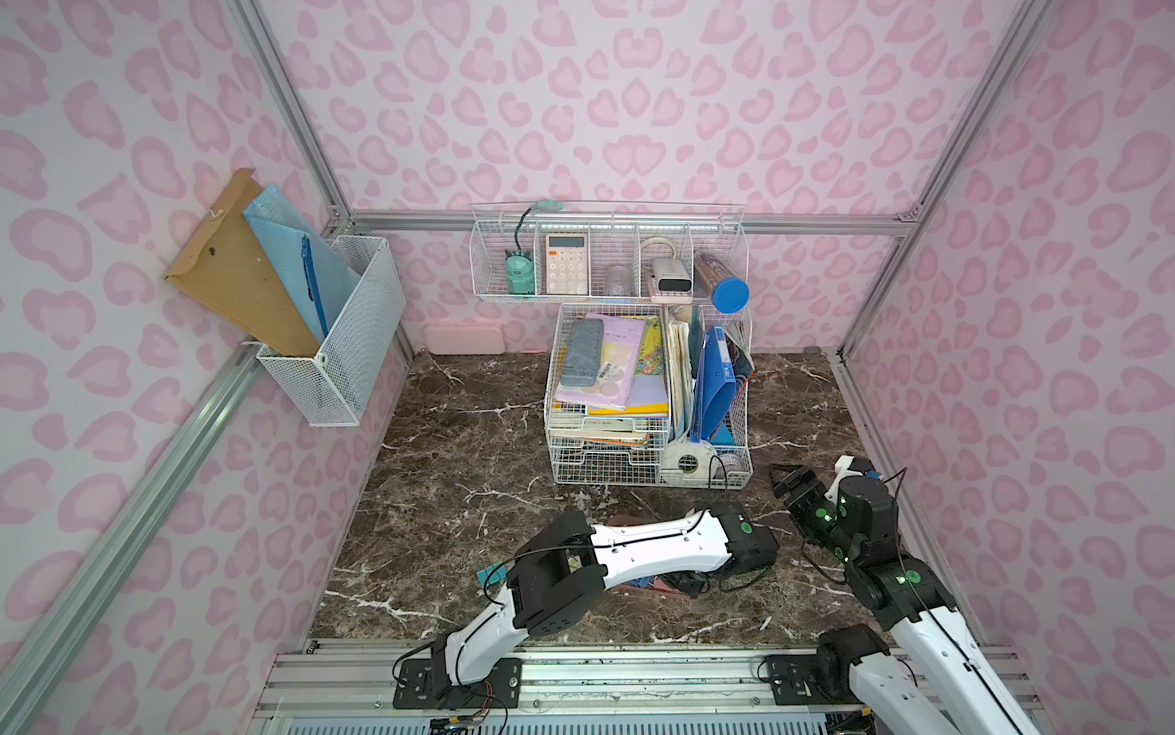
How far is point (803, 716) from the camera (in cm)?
71.9
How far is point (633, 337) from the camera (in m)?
0.947
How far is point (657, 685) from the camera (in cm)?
75.7
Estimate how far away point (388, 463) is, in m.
1.022
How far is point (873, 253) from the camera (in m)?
1.050
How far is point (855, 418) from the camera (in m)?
1.114
